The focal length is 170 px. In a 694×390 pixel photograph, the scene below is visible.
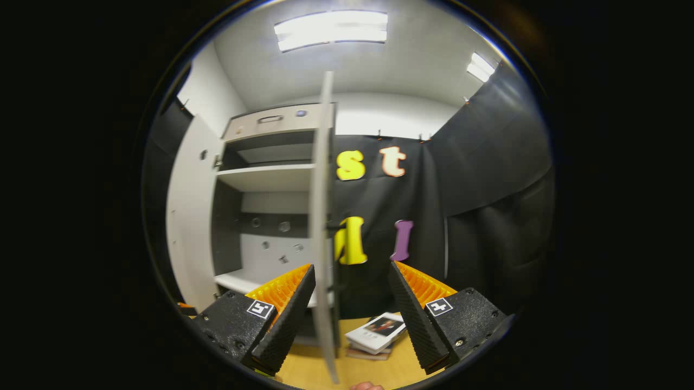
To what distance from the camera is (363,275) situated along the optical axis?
2.715ft

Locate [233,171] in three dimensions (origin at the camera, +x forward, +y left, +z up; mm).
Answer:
(426, 373, 135)

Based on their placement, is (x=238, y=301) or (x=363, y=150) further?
(x=363, y=150)

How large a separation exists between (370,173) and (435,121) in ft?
2.950

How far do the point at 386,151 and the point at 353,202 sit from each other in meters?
0.438

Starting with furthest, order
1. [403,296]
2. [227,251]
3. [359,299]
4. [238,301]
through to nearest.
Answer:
1. [359,299]
2. [227,251]
3. [403,296]
4. [238,301]

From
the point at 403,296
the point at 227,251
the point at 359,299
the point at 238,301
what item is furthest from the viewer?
the point at 359,299

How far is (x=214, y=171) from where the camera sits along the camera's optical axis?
1.508ft

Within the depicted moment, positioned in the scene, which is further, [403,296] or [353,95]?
[353,95]

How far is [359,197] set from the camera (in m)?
0.894

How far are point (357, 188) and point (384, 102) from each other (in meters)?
0.955

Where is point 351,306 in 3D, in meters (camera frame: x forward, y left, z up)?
(0.785, -0.021, -0.648)

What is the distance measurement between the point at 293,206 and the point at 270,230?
0.544ft

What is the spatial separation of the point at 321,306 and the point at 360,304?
62.2 centimetres

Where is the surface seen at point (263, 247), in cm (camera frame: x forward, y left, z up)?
(65.8, 38.5, -20.7)

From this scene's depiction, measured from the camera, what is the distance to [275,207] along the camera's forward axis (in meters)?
0.686

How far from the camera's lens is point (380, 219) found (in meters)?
0.892

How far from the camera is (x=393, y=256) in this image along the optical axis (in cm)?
87.1

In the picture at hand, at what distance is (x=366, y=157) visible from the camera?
0.946 meters

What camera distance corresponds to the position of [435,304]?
6.6cm

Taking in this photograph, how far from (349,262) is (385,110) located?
4.145 ft

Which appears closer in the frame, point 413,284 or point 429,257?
point 413,284

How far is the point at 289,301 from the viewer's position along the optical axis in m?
0.083
